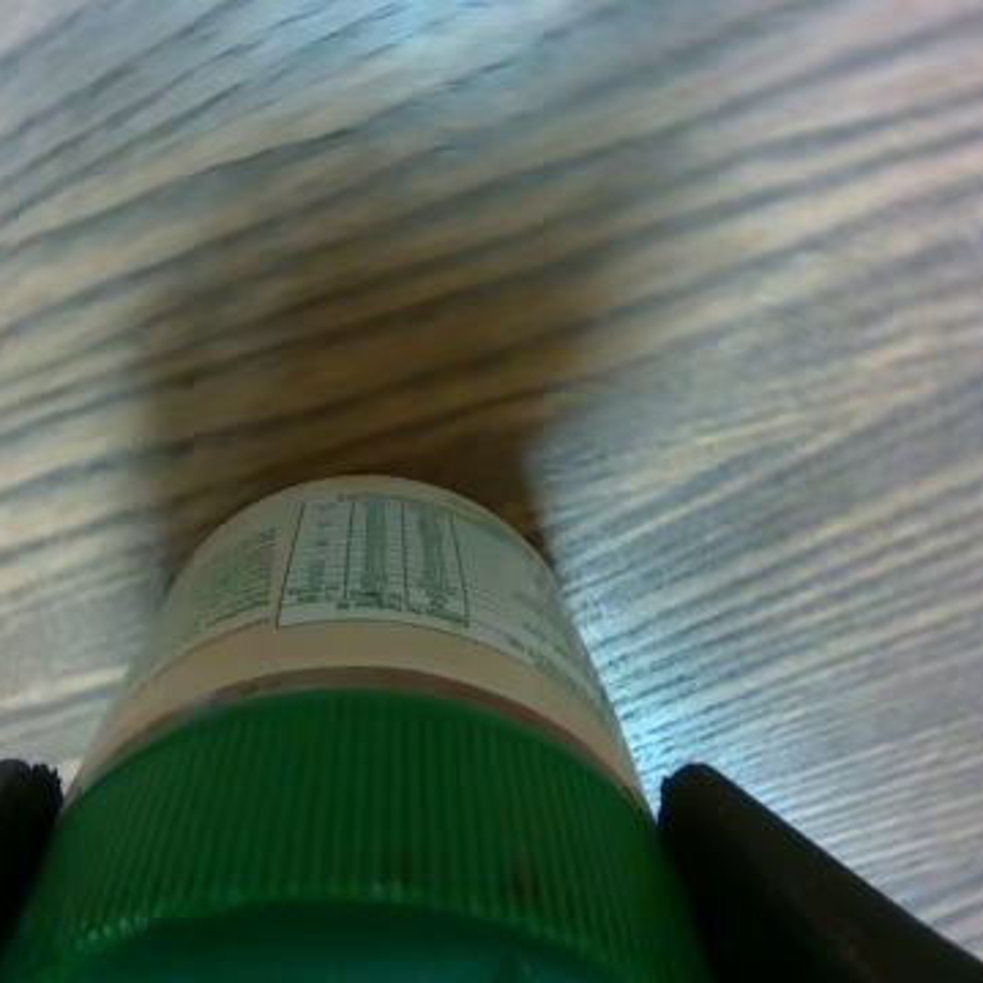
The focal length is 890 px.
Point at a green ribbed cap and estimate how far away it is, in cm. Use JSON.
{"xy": [353, 834], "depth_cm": 6.4}
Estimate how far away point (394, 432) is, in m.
0.13
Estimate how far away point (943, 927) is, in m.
0.16
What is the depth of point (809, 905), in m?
0.06
